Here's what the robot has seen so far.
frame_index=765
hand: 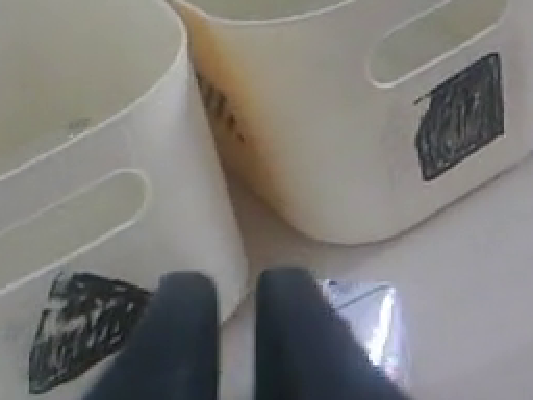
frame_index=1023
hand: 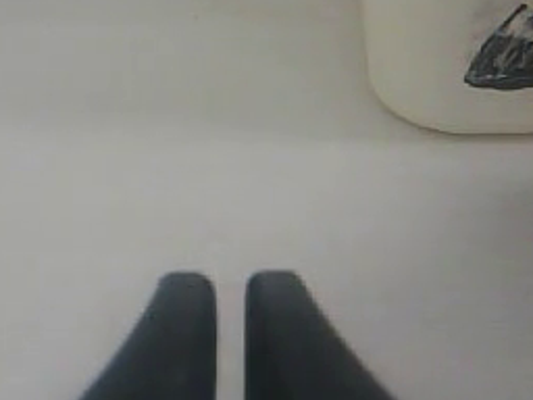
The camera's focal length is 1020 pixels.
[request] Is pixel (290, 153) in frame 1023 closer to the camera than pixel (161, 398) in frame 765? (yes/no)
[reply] no
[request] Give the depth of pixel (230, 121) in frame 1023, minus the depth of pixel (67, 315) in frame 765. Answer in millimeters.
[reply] 69
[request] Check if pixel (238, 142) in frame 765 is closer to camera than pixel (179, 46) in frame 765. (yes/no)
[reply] no
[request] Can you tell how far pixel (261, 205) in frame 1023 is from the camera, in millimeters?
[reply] 453
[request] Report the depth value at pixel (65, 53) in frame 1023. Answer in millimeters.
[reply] 575
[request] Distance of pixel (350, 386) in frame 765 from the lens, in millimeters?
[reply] 89
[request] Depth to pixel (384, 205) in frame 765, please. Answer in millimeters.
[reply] 493
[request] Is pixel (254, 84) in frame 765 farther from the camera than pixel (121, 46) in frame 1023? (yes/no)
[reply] no
